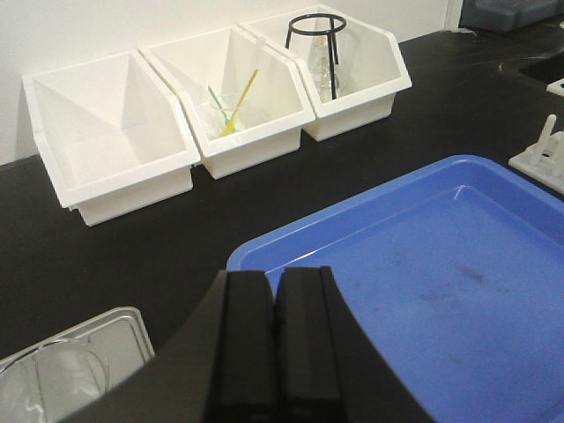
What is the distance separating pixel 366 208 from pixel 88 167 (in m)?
0.382

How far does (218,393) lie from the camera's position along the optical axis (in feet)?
0.241

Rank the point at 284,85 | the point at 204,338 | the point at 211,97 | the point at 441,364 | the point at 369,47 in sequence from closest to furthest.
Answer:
the point at 204,338, the point at 441,364, the point at 284,85, the point at 369,47, the point at 211,97

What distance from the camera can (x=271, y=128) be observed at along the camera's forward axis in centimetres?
54.0

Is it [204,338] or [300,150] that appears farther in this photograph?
[300,150]

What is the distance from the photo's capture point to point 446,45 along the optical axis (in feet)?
2.791

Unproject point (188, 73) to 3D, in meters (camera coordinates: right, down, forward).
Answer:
(-0.132, -0.187, 0.681)

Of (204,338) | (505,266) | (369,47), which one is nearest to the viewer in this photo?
(204,338)

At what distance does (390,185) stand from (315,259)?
121 mm

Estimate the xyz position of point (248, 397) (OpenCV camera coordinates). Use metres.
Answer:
(-0.004, 0.037, 0.079)

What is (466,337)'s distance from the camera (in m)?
0.365

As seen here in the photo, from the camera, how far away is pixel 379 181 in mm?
538

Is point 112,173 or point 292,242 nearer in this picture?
point 292,242

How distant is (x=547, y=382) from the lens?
32.9 centimetres

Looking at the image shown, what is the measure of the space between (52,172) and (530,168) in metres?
0.544

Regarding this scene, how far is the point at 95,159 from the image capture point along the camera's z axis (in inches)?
24.22

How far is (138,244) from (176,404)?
1.444 ft

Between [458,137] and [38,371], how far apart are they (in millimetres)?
558

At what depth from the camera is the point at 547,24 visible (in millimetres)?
889

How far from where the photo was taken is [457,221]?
471 millimetres

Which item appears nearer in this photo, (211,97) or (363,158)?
(363,158)

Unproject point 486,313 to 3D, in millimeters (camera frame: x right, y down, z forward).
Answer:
(185, 104, 381)

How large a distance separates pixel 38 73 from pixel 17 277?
0.945 feet
